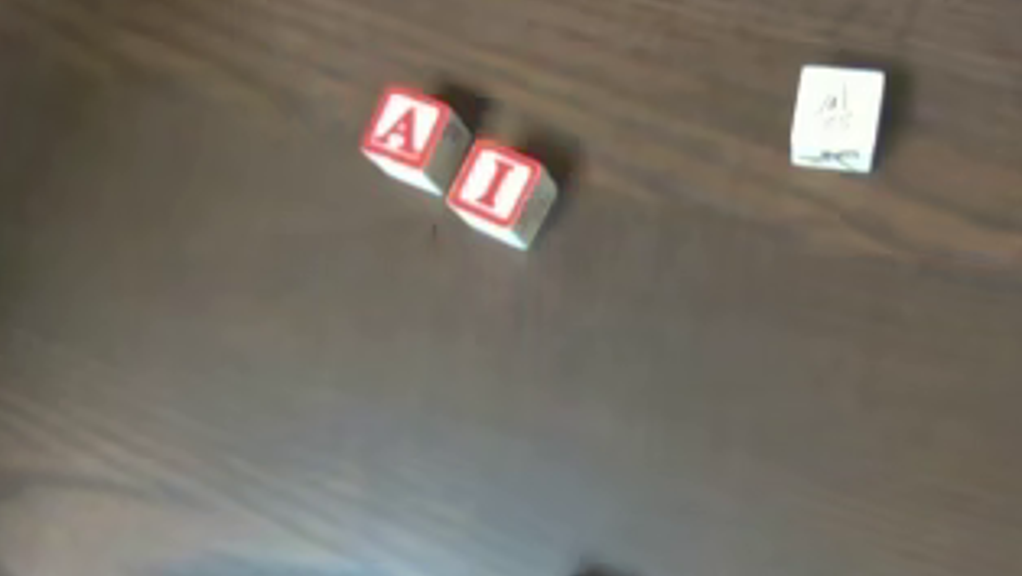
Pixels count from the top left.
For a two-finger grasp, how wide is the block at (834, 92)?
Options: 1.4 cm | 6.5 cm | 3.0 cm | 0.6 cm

3.0 cm

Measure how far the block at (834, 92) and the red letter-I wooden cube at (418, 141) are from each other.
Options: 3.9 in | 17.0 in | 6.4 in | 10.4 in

6.4 in

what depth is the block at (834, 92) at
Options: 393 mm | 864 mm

393 mm

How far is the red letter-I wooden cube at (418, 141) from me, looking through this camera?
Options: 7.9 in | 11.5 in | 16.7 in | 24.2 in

16.7 in

